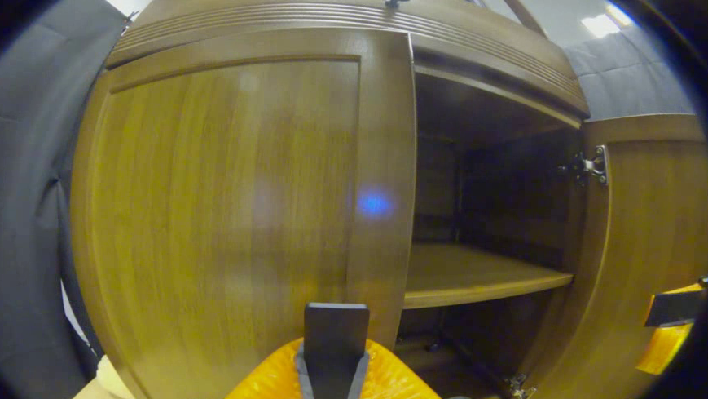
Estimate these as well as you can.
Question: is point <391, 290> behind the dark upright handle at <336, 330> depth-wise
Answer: yes

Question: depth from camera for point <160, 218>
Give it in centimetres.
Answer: 13.3cm

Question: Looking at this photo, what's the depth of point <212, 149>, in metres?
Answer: 0.138m

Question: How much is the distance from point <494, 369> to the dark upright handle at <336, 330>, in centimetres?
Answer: 39.8cm

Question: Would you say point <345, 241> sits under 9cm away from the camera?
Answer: no

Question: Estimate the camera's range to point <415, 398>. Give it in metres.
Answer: 0.067m

